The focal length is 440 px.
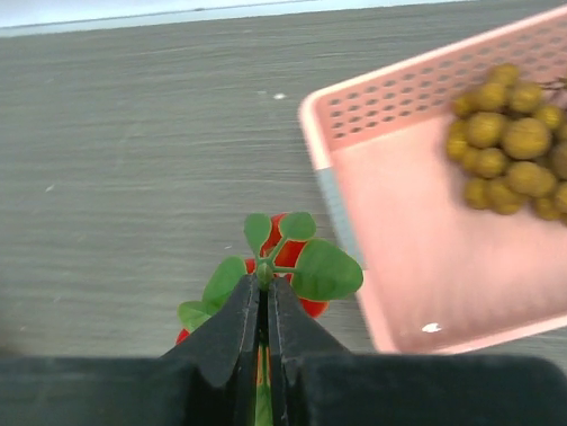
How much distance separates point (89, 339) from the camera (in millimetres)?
391

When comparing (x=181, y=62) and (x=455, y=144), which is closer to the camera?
(x=455, y=144)

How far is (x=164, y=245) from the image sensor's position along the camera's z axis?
41.3 cm

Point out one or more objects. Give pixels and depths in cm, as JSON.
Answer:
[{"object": "pink basket", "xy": [444, 64], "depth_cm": 35.1}]

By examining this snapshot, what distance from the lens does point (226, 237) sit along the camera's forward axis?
1.327 ft

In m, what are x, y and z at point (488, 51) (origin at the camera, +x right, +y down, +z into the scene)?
(0.158, -0.124, 0.349)

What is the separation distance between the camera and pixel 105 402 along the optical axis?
32 mm

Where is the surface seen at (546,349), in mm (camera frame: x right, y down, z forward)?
(194, 101, 325)

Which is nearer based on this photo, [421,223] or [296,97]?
[421,223]

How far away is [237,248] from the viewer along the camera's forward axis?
0.398m

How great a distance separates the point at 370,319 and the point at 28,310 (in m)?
0.333

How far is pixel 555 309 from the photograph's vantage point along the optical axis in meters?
0.331

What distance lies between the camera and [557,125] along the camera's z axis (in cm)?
31.4

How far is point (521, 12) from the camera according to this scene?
0.439 metres

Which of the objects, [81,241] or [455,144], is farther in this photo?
[81,241]

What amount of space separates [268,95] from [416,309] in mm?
252

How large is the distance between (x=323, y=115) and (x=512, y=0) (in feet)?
0.823

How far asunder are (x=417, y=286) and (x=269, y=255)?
0.774 feet
